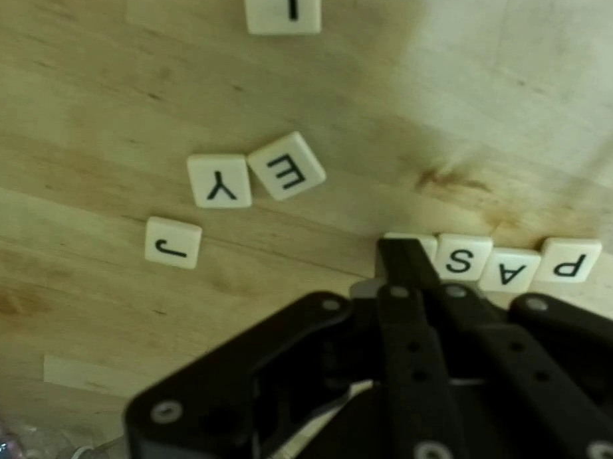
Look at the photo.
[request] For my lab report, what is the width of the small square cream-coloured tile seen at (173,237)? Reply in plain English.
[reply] Probably around 1.9 centimetres.
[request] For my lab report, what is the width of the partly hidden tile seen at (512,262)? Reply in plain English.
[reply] Probably around 1.8 centimetres.
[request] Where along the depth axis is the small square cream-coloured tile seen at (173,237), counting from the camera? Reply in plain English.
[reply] It's about 17.2 centimetres away.
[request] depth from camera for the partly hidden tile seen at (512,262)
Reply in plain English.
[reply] The partly hidden tile seen at (512,262) sits about 17.4 centimetres away.
